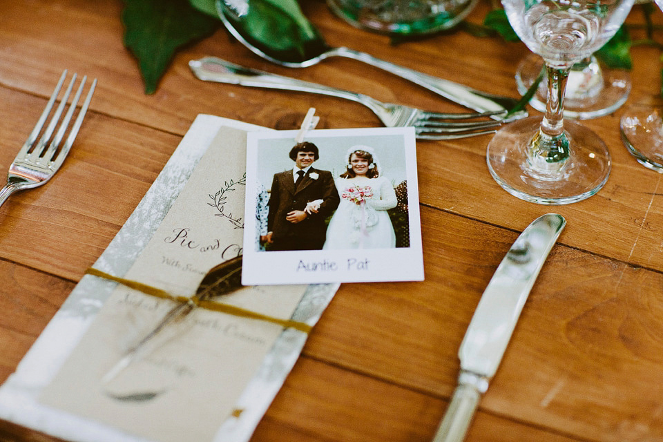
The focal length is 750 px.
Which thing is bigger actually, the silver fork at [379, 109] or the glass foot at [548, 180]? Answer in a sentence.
In the comparison of the silver fork at [379, 109] and the glass foot at [548, 180], the larger is the silver fork.
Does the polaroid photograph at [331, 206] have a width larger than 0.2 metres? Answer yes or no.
No
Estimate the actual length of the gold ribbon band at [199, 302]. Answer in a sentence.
In real life, the gold ribbon band at [199, 302] is about 0.107 metres long.
